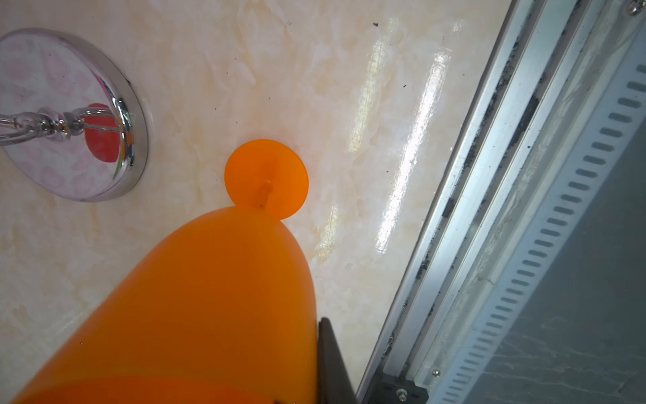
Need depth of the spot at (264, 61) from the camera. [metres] 0.196
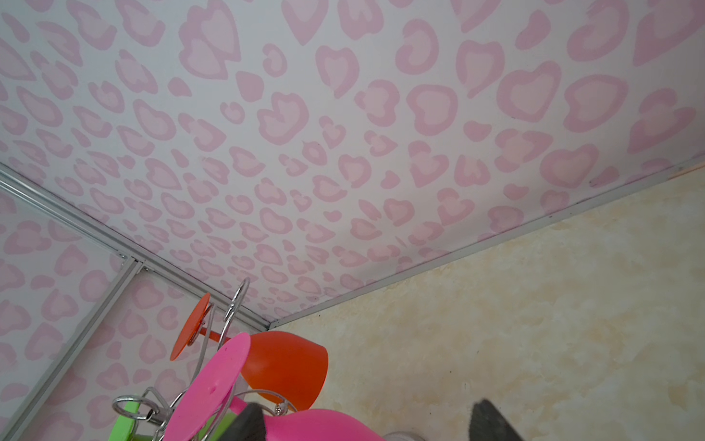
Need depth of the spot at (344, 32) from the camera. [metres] 0.415
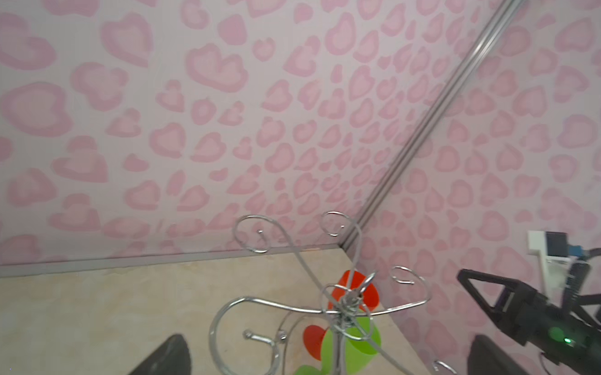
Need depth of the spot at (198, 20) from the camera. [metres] 0.440
